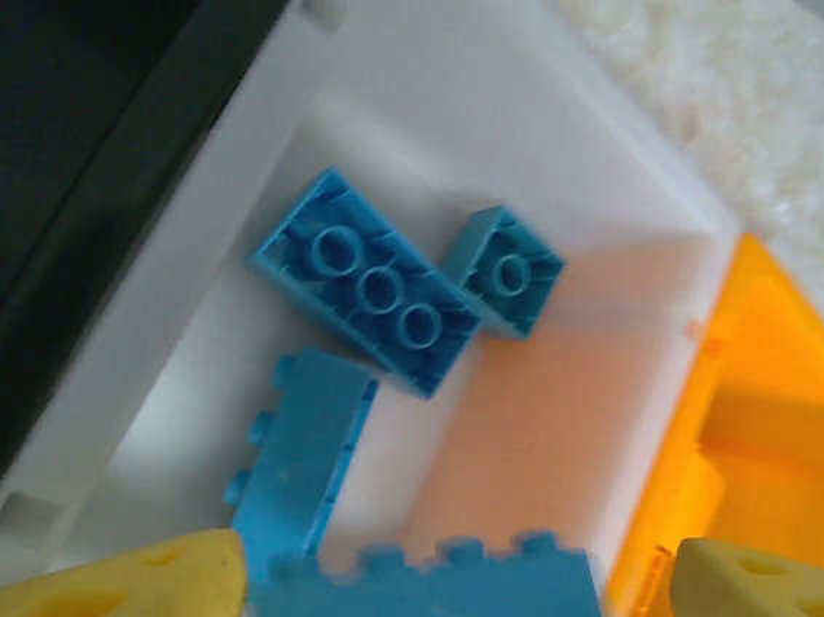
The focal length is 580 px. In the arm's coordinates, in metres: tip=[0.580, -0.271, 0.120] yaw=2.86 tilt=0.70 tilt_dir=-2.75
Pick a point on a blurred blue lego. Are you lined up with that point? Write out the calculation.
Blurred blue lego: pixel (430, 614)
Going straight down, the gripper lands at: (439, 549)
Gap right in the picture: about -0.003 m
Gap up in the picture: about -0.010 m
Picture right, in the arm's axes = (cos(yaw), sin(yaw)) = (cos(2.86), sin(2.86)) = (-0.961, 0.278)
Picture up, in the arm's axes = (-sin(yaw), cos(yaw)) = (-0.278, -0.961)
Move = gap right * picture right + gap up * picture up = -0.003 * (-0.961, 0.278) + (-0.010) * (-0.278, -0.961) = (0.006, 0.009) m
Goal = tip + move = (0.580, -0.271) + (0.006, 0.009) = (0.586, -0.262) m
Distance to move = sqrt(0.006^2 + 0.009^2) = 0.011 m
Lined up (within 0.02 m)? 0.011 < 0.02, so yes
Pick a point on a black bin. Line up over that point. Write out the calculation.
Black bin: pixel (88, 131)
Going straight down, the gripper lands at: (439, 549)
Gap right in the picture: about -0.050 m
Gap up in the picture: about 0.087 m
Picture right, in the arm's axes = (cos(yaw), sin(yaw)) = (cos(2.86), sin(2.86)) = (-0.961, 0.278)
Picture up, in the arm's axes = (-sin(yaw), cos(yaw)) = (-0.278, -0.961)
Move = gap right * picture right + gap up * picture up = -0.050 * (-0.961, 0.278) + 0.087 * (-0.278, -0.961) = (0.024, -0.098) m
Goal = tip + move = (0.580, -0.271) + (0.024, -0.098) = (0.604, -0.369) m
Distance to move = sqrt(0.024^2 + (-0.098)^2) = 0.101 m
Lined up before the move (within 0.02 m)? 0.101 >= 0.02, so no
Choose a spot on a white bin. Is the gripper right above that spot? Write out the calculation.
White bin: pixel (437, 60)
Going straight down, the gripper lands at: (439, 549)
Gap right in the picture: about 0.017 m
Gap up in the picture: about 0.100 m
Picture right, in the arm's axes = (cos(yaw), sin(yaw)) = (cos(2.86), sin(2.86)) = (-0.961, 0.278)
Picture up, in the arm's axes = (-sin(yaw), cos(yaw)) = (-0.278, -0.961)
Move = gap right * picture right + gap up * picture up = 0.017 * (-0.961, 0.278) + 0.100 * (-0.278, -0.961) = (-0.044, -0.091) m
Goal = tip + move = (0.580, -0.271) + (-0.044, -0.091) = (0.536, -0.362) m
Distance to move = sqrt((-0.044)^2 + (-0.091)^2) = 0.101 m
Lined up (within 0.02 m)? 0.101 >= 0.02, so no
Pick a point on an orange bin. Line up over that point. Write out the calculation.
Orange bin: pixel (786, 422)
Going straight down, the gripper lands at: (439, 549)
Gap right in the picture: about 0.175 m
Gap up in the picture: about 0.003 m
Picture right, in the arm's axes = (cos(yaw), sin(yaw)) = (cos(2.86), sin(2.86)) = (-0.961, 0.278)
Picture up, in the arm's axes = (-sin(yaw), cos(yaw)) = (-0.278, -0.961)
Move = gap right * picture right + gap up * picture up = 0.175 * (-0.961, 0.278) + 0.003 * (-0.278, -0.961) = (-0.169, 0.046) m
Goal = tip + move = (0.580, -0.271) + (-0.169, 0.046) = (0.411, -0.225) m
Distance to move = sqrt((-0.169)^2 + 0.046^2) = 0.175 m
Lined up before the move (within 0.02 m)? 0.175 >= 0.02, so no
